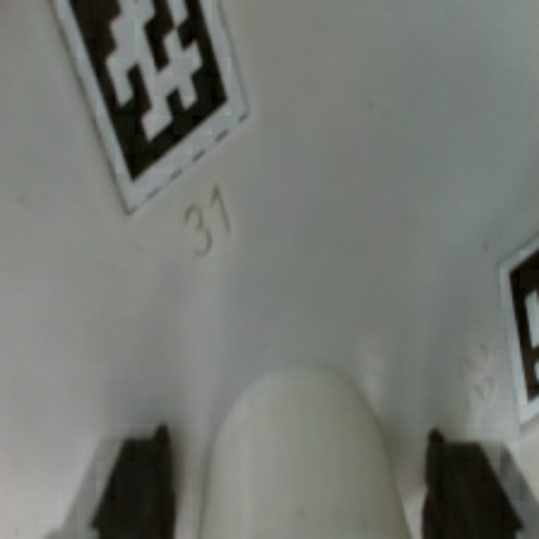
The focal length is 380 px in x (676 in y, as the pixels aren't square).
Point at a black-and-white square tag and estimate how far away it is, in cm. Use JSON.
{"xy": [160, 78], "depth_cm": 6.6}
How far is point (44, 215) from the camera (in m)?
0.07
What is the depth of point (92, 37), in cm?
6.4
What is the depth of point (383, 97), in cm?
6.9
